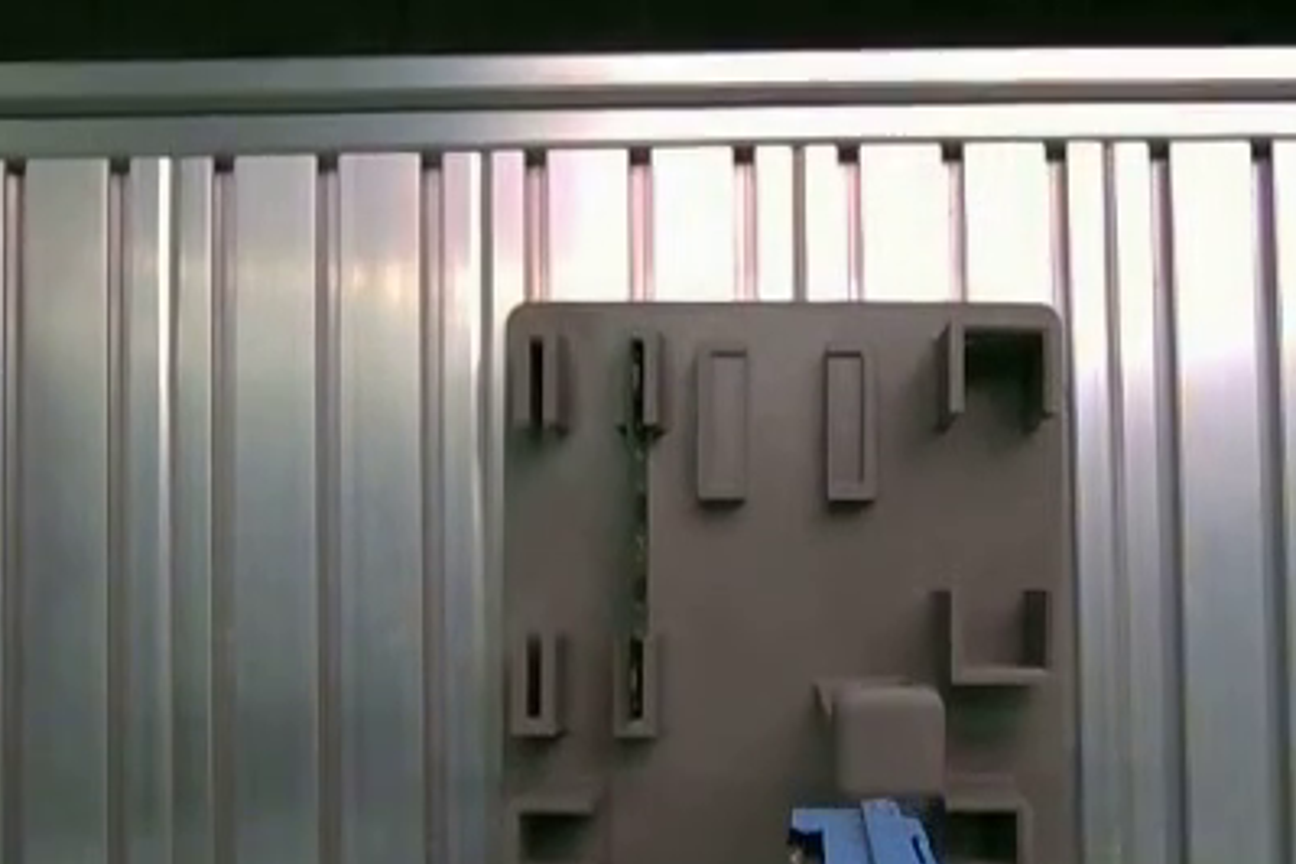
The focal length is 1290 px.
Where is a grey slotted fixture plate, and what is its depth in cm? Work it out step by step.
Position in the image: (842, 475)
Edges: (505, 597), (1070, 597)
Size in pixels = 1070 - 505 = 565 px
Real size: about 20.4 cm
Distance = focal length * real size / size in pixels = 1290 * 20.4 / 565 = 46.6 cm
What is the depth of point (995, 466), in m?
0.477
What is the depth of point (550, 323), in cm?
47.6
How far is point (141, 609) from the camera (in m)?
0.480
